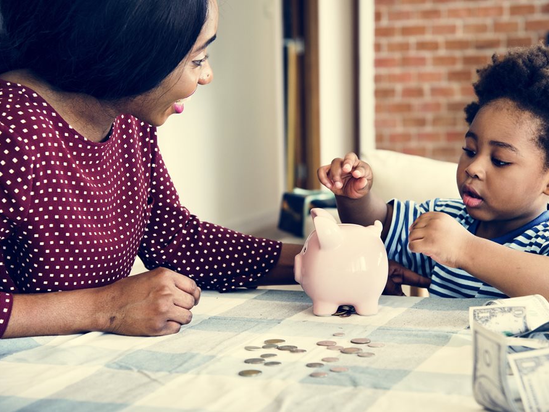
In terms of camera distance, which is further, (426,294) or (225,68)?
(225,68)

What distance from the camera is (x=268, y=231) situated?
16.1ft

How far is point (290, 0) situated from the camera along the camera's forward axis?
18.4 feet

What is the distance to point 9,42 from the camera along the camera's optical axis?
1.04m

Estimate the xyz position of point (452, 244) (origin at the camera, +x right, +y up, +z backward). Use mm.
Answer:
(267, -58, -1030)

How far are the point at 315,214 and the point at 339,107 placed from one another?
436cm

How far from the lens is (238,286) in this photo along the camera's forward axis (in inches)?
47.3

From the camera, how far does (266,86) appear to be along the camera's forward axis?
529 centimetres

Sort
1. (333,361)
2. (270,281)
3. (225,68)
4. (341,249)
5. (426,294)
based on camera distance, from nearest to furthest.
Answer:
(333,361) < (341,249) < (270,281) < (426,294) < (225,68)

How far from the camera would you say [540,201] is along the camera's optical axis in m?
1.24

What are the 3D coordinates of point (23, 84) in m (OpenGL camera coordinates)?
(-0.38, 0.18, -1.04)

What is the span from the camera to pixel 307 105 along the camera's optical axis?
5.59 m

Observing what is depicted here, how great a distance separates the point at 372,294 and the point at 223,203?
365 centimetres

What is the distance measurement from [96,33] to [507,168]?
711 mm

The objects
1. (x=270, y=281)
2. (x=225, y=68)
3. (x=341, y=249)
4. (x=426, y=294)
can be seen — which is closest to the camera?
(x=341, y=249)

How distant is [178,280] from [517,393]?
487mm

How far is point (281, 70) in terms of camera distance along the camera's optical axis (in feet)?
18.3

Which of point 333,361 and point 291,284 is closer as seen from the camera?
point 333,361

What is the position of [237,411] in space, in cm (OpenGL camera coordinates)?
(-3, -19, -64)

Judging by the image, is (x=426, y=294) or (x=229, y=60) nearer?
(x=426, y=294)

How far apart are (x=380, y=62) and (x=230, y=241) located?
385 centimetres

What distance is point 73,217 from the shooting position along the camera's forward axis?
1.01m
